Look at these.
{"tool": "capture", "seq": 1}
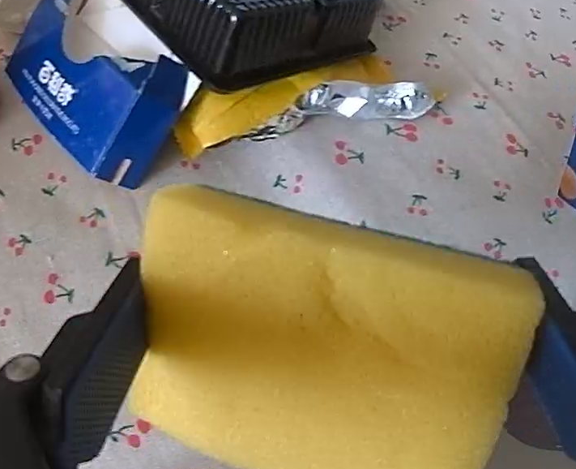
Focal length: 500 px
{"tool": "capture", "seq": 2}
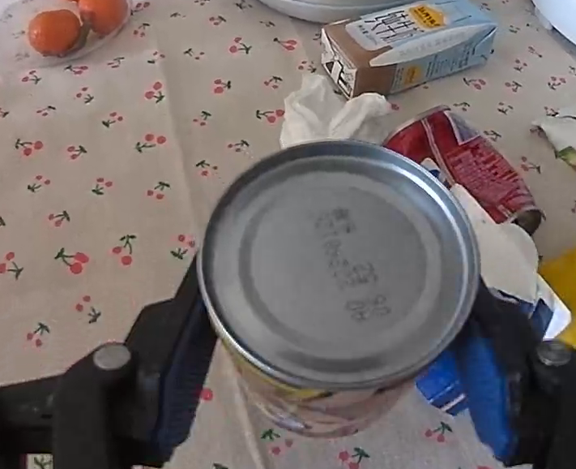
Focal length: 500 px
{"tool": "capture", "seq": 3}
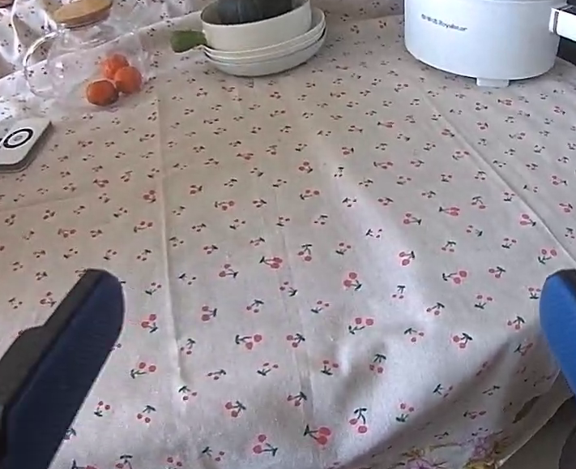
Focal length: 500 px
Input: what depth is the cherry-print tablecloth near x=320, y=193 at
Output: 17.7 inches.
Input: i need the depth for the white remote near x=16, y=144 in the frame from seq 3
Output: 20.8 inches.
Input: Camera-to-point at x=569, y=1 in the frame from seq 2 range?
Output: 13.3 inches.
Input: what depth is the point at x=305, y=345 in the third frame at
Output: 13.1 inches.
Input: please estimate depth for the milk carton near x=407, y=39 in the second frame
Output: 11.3 inches.
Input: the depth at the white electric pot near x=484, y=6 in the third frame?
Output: 19.1 inches.
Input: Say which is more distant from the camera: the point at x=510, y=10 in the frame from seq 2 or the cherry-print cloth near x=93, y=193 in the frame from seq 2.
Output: The point at x=510, y=10 in the frame from seq 2.
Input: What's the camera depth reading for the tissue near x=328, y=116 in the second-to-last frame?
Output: 10.3 inches.
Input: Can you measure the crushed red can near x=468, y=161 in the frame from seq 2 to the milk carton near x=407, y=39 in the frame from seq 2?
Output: 3.7 inches.
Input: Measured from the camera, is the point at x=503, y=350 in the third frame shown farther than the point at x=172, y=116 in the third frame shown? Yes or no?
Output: No.
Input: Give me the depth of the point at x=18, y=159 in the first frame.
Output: 8.9 inches.
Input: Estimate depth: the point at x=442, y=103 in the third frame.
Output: 20.9 inches.
